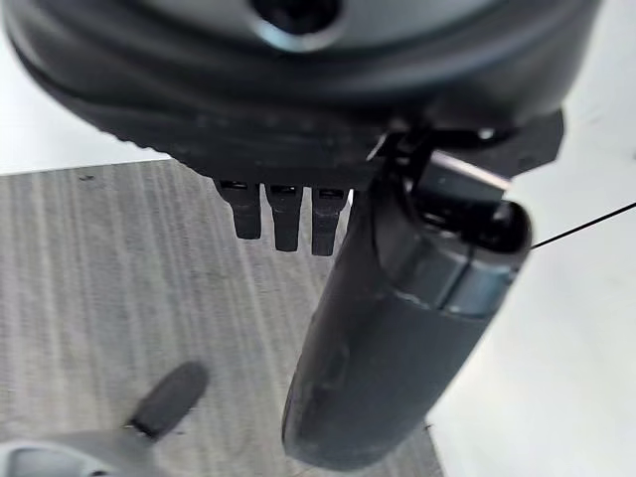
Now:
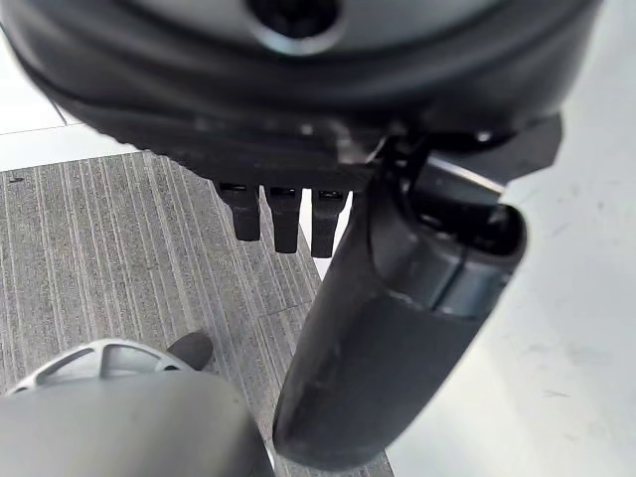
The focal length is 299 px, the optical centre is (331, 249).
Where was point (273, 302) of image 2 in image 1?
hidden
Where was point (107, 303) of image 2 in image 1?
[187, 311]
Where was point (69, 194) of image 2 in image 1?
[140, 197]
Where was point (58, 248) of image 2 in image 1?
[133, 255]
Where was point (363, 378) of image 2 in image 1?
on the gripper
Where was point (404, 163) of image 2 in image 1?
on the gripper
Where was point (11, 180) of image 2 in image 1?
[81, 177]
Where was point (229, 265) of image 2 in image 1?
[302, 274]
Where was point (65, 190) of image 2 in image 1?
[135, 193]
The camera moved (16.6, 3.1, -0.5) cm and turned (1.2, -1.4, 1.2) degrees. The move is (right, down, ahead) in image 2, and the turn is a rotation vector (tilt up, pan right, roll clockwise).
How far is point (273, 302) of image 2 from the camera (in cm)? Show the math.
Match in image 1: hidden, so can't triangulate
Depth by eye ~ 60.3 cm
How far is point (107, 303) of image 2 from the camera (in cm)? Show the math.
Match in image 1: (187, 311)
Lens distortion: small
With the camera's turn undone = (187, 311) rotated by (-1.2, 1.4, -1.2) degrees = (197, 320)
Parallax in x = 197 - 107 = 90 px
Pixels from centre = 197 - 331 = -134 px
Depth = (focal length * move right - pixels from centre * move ahead) / parallax = (299 * 16.6 - (-134) * (-0.5)) / 90 = (4963.4 - 67) / 90 = 4896.4 / 90 = 54.4 cm
